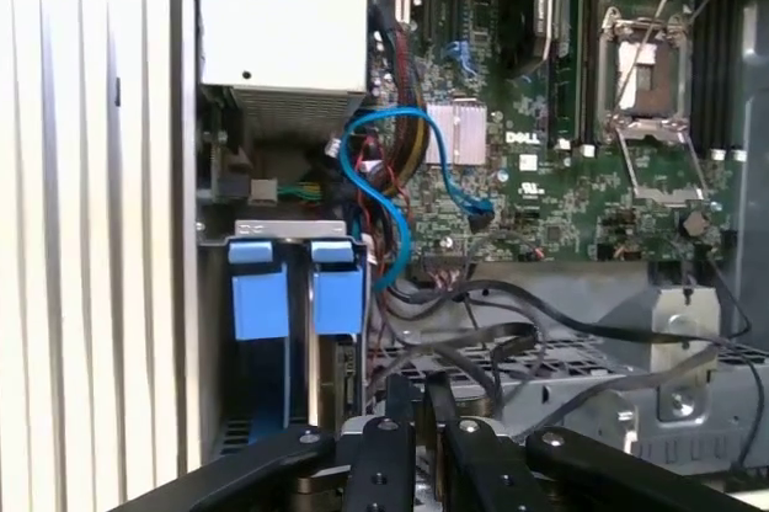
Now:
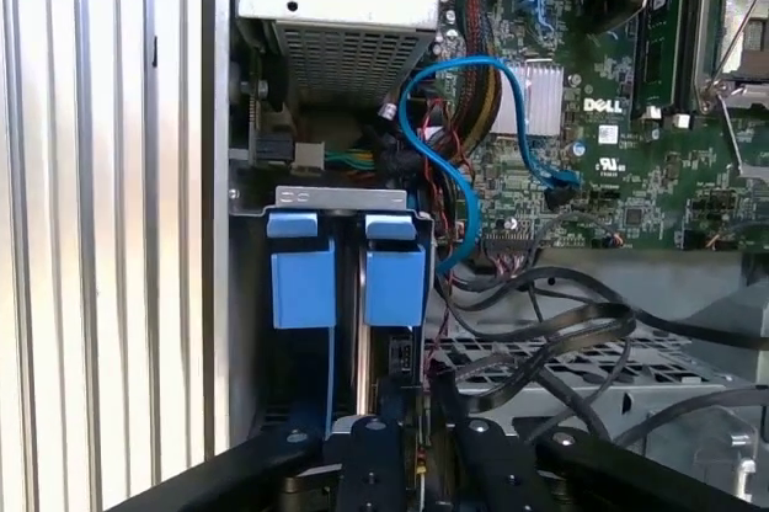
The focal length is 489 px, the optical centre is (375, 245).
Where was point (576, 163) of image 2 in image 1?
[502, 187]
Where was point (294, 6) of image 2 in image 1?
[248, 75]
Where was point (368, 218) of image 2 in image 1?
[314, 245]
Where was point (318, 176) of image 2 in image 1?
[271, 206]
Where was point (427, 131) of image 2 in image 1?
[368, 164]
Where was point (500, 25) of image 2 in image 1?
[431, 69]
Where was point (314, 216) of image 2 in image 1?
[268, 244]
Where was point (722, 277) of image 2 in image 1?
[632, 283]
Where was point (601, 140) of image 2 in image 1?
[522, 168]
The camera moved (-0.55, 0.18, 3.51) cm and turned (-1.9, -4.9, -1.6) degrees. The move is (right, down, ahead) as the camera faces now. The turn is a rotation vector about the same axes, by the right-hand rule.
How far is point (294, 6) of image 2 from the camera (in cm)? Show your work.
In image 1: (248, 75)
Lens distortion: small
With the camera's turn undone = (248, 75) rotated by (1.9, 4.9, 1.6) degrees = (295, 57)
Parallax in y = 57 - 6 = 51 px
Pixels from centre = 57 - 245 = -188 px
Depth = (focal length * move down - pixels from centre * move ahead) / parallax = (489 * 0.18 - (-188) * 3.51) / 51 = (88.02 - (-659.88)) / 51 = 747.9 / 51 = 14.7 cm
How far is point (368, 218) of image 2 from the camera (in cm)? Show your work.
In image 1: (314, 245)
Lens distortion: small
With the camera's turn undone = (314, 245) rotated by (1.9, 4.9, 1.6) degrees = (356, 228)
Parallax in x = 356 - 368 = -12 px
Pixels from centre = 356 - 375 = -19 px
Depth = (focal length * move right - pixels from centre * move ahead) / parallax = (489 * (-0.55) - (-19) * 3.51) / (-12) = (-268.95 - (-66.69)) / (-12) = -202.26 / (-12) = 16.9 cm
